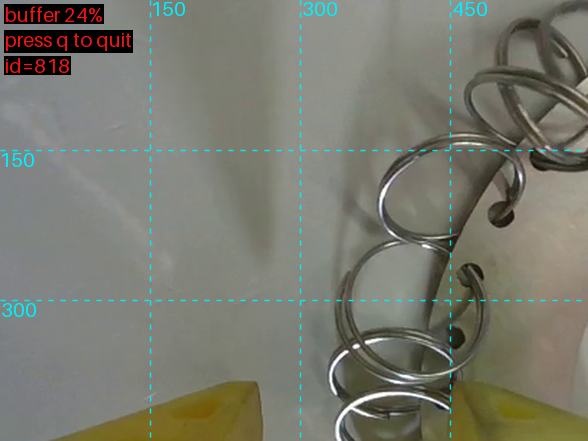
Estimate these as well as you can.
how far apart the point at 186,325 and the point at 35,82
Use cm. 4.8 centimetres
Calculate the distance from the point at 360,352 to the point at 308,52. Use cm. 5.3 centimetres
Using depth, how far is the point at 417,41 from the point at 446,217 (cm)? 3.0 centimetres
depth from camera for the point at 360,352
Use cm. 10.1 centimetres
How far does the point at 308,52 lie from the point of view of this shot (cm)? 9.0 centimetres
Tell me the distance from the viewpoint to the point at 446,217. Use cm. 9.5 centimetres
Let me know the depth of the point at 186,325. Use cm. 10.3 centimetres
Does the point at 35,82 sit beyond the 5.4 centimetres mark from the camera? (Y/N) Y
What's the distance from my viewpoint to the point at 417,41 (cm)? 8.9 centimetres
